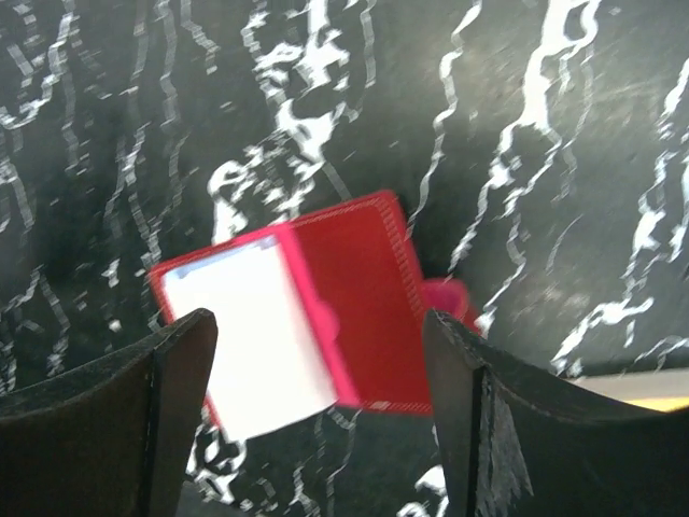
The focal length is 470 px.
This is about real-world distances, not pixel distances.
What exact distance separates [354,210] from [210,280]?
0.09m

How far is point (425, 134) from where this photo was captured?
0.21 metres

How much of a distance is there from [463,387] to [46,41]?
0.28 meters

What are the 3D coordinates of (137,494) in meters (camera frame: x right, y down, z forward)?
(-0.040, 0.046, 0.089)

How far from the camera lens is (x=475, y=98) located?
0.669ft

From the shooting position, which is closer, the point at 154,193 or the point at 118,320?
the point at 154,193

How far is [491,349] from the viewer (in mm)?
105

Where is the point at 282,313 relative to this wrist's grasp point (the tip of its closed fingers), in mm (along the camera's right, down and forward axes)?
(-22, 9, 86)

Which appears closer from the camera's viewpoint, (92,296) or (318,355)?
(318,355)

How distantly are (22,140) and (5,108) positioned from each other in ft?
0.07

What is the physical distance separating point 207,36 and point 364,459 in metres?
0.24

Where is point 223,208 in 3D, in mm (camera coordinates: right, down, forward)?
(-64, -27, 248)

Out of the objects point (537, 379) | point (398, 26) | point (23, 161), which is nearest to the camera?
point (537, 379)

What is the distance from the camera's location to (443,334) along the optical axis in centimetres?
12.0

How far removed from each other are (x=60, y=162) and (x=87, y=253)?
55 millimetres

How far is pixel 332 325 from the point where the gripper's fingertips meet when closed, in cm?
8.2

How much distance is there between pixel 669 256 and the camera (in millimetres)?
200

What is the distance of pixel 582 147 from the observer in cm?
19.8

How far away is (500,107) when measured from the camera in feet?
0.66

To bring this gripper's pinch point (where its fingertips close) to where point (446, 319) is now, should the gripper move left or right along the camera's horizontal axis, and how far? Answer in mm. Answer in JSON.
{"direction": "right", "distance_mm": 37}

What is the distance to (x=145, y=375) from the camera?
0.09 meters

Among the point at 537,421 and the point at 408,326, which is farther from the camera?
the point at 408,326

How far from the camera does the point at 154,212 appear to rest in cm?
26.0

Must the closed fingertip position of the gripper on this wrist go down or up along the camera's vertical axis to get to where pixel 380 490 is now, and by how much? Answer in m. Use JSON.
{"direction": "down", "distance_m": 0.116}

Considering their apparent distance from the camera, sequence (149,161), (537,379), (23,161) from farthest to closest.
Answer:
(23,161), (149,161), (537,379)

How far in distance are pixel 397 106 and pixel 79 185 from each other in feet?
0.62

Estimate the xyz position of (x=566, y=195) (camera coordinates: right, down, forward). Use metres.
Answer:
(0.097, -0.027, 0.204)
